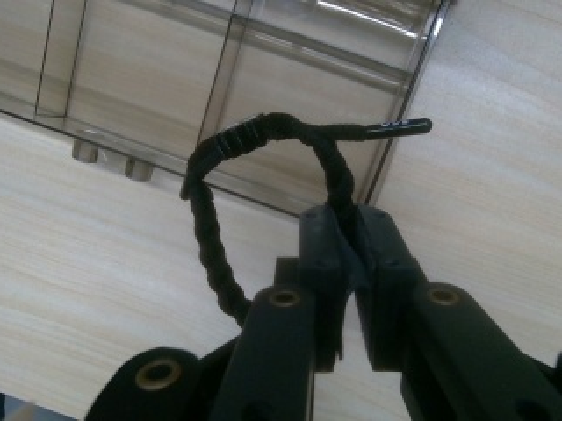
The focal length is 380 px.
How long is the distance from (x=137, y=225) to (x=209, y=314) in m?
0.058

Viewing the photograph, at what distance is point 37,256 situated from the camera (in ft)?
0.678

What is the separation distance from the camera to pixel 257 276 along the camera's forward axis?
0.624 feet

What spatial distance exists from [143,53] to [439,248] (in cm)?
16.5

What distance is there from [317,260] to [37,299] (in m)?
0.192

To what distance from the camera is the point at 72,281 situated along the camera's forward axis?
0.675 feet

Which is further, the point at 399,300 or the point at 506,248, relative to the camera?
the point at 506,248

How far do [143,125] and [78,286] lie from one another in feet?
0.302

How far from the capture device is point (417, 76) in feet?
0.534

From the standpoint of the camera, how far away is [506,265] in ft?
0.558

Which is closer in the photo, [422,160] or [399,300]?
[399,300]

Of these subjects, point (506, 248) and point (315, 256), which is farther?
point (506, 248)

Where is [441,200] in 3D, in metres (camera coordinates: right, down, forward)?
(0.074, -0.004, 0.170)

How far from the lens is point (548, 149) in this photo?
0.159 metres

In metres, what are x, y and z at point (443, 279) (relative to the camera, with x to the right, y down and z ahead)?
(0.077, 0.033, 0.176)

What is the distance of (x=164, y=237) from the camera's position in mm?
194

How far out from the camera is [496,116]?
161 mm
